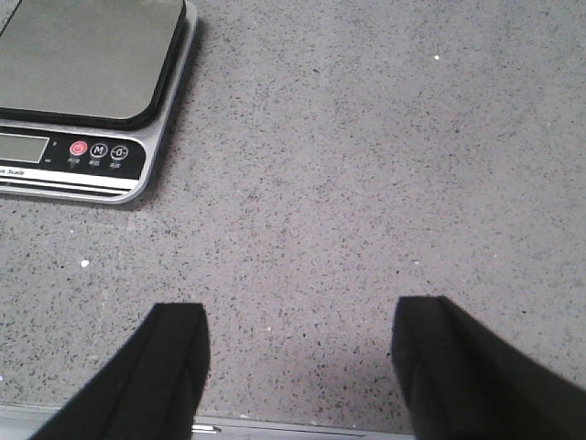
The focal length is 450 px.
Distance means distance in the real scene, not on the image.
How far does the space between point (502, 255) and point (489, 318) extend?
4.7 centimetres

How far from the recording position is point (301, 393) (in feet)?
0.858

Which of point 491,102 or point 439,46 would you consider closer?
point 491,102

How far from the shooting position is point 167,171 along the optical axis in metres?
0.335

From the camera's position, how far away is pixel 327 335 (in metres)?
0.278

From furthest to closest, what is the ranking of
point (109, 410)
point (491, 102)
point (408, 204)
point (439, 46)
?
point (439, 46), point (491, 102), point (408, 204), point (109, 410)

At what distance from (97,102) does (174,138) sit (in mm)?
59

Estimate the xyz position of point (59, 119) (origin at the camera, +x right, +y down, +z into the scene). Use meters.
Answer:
(-0.164, -0.063, 0.322)

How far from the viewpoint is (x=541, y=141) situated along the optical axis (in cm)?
35.2

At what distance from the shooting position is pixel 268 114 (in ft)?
1.192

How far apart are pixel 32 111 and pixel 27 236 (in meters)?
0.088

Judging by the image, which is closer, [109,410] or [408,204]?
[109,410]

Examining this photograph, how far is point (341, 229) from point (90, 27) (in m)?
0.253

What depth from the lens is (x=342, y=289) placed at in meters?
0.292

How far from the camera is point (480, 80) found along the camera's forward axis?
0.383 m

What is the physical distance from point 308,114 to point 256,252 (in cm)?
12.7

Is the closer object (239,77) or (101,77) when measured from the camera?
(101,77)

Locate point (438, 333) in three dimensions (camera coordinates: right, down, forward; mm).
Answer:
(31, 26, 95)

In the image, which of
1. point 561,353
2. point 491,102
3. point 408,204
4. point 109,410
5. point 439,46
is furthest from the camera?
point 439,46

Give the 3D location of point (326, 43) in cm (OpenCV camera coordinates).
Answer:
(3.2, -14.8, 40.4)

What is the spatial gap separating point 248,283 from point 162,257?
0.061 meters

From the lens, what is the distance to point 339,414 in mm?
256

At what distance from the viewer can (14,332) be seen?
0.911ft
